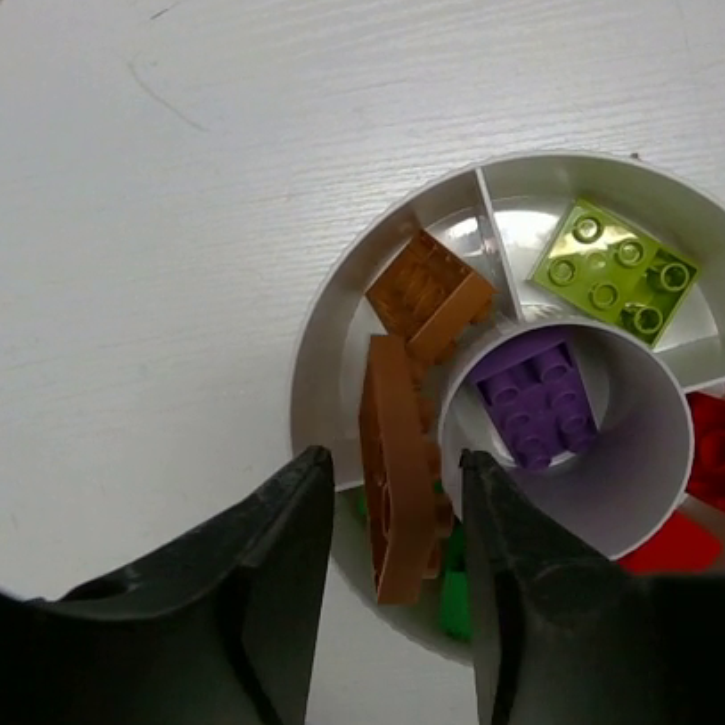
How far from the camera would you say the purple brick near (x=538, y=392) is? Answer in a sentence.
I'd estimate 8.6 in.
How far from the camera would you say the orange brick near (x=399, y=488) is? Answer in a sentence.
I'd estimate 5.8 in.
How far from the camera would you say the white dish near (x=314, y=353) is? Answer in a sentence.
I'd estimate 8.1 in.
left or right to line up w/ the purple brick near (x=538, y=392)? Tell me briefly.
The purple brick near (x=538, y=392)? right.
Give the lateral move that would center the gripper on the white dish near (x=314, y=353). Tell me briefly.
1.0 in left, roughly.
